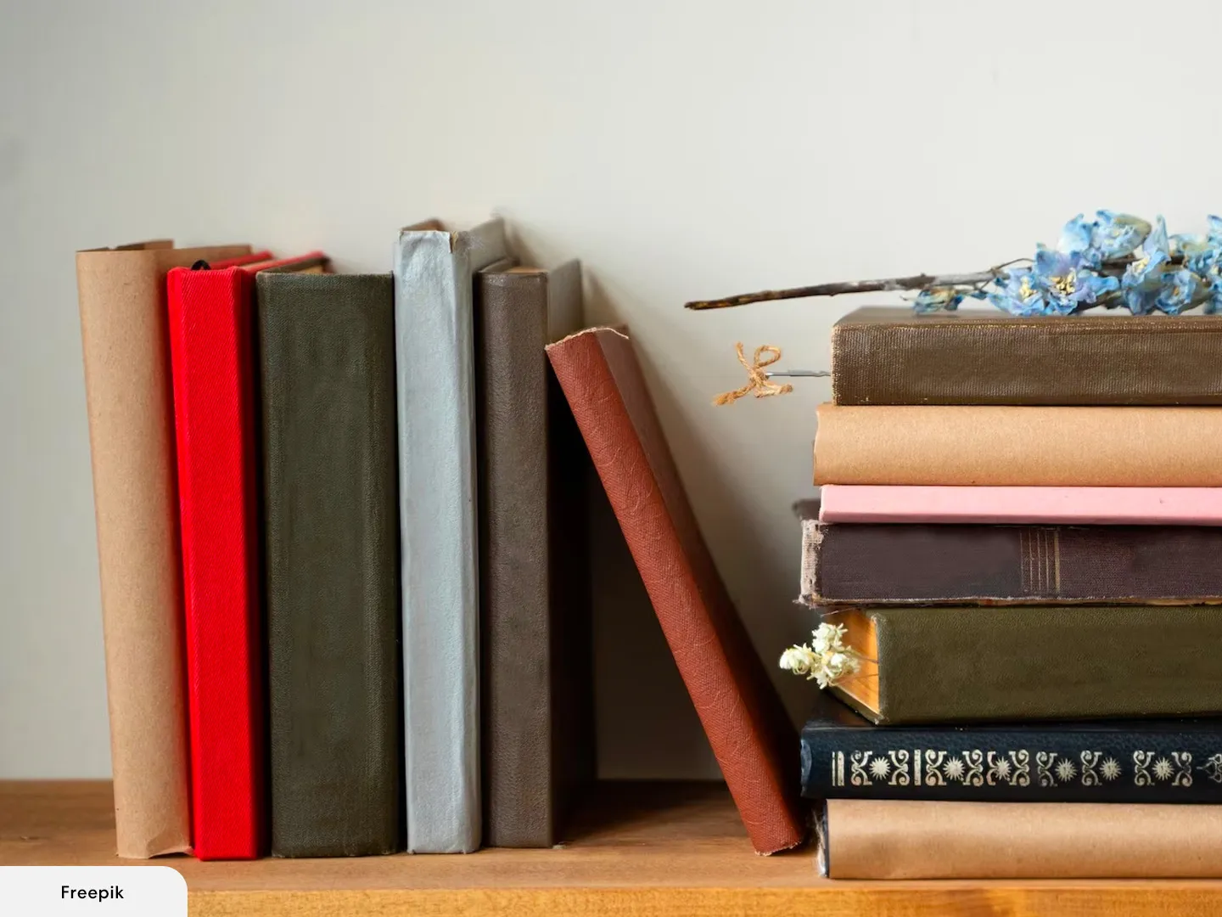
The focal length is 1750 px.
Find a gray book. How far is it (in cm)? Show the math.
Pixel: (440, 529)
Opposite edges: (435, 226), (445, 852)
Apparent span = sqrt((445 - 435)**2 + (852 - 226)**2) = 626 px
Physical span ~ 20.1 cm
Distance from the camera = focal length * physical span / apparent span = 1750 * 20.1 / 626 = 56.2 cm
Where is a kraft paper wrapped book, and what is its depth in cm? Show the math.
Pixel: (141, 534)
Opposite edges: (131, 245), (150, 852)
Apparent span = sqrt((150 - 131)**2 + (852 - 245)**2) = 607 px
Physical span ~ 19.6 cm
Distance from the camera = focal length * physical span / apparent span = 1750 * 19.6 / 607 = 56.5 cm
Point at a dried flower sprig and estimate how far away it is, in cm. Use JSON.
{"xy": [1168, 271], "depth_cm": 59.5}
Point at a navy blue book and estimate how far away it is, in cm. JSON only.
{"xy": [1135, 762], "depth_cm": 54.7}
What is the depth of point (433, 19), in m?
0.667
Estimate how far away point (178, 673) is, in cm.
57.2
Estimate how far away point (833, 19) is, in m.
0.663
